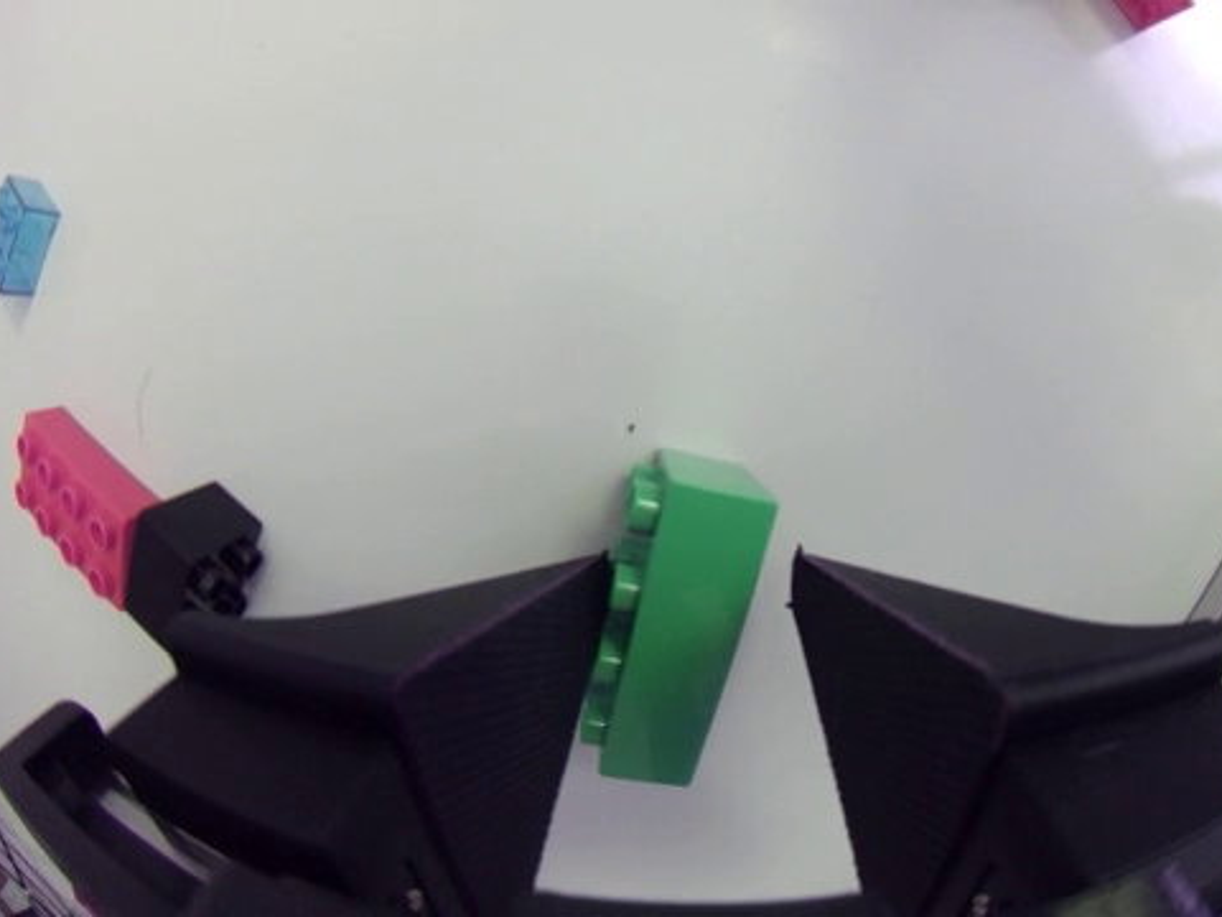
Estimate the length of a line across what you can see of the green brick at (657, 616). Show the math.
Actual span ≈ 2.0 cm
Edge pixels: (609, 605), (738, 635)
Span in pixels = √((738 - 609)² + (635 - 605)²) = 132 px
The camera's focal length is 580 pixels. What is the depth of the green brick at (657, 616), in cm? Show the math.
Distance from the camera = focal length · actual span / span in pixels = 580 · 2.0 / 132 = 8.8 cm
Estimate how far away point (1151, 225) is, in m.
0.134
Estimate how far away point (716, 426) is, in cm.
12.3
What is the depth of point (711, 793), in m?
0.135
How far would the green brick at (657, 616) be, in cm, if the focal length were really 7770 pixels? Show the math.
Distance from the camera = focal length · actual span / span in pixels = 7770 · 2.0 / 132 = 117.7 cm
